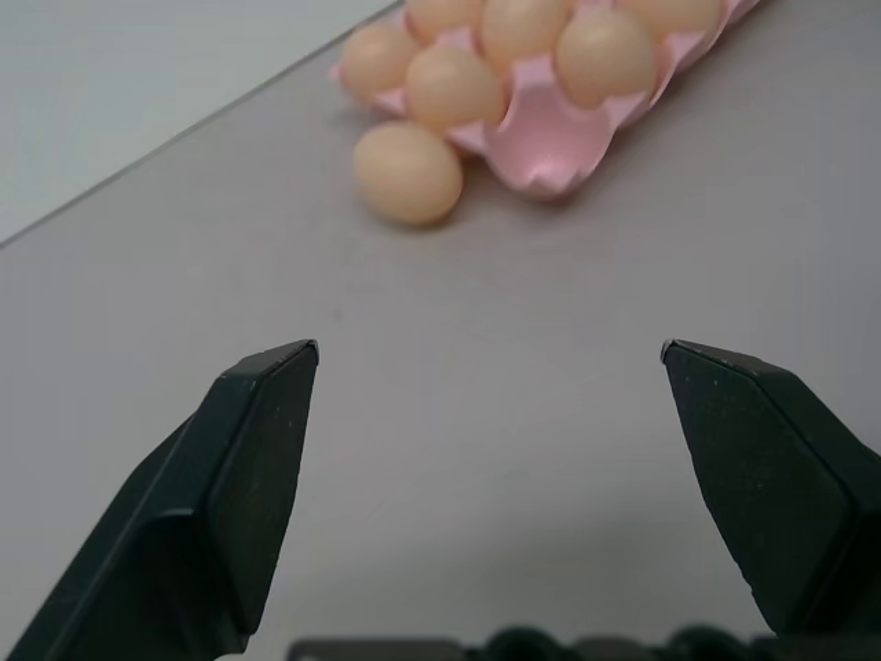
How far into the scene is the egg seen at (408,171), counting from the camera? Use cm.
about 21.1 cm
What's the actual width across the egg seen at (408,171)? Use cm.
about 4.5 cm
